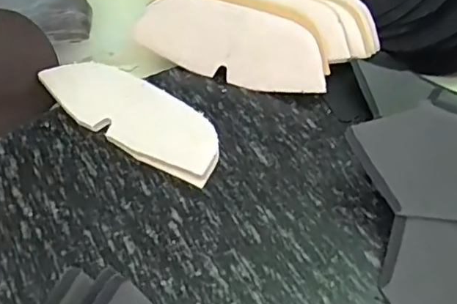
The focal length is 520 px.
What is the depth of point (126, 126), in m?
0.40
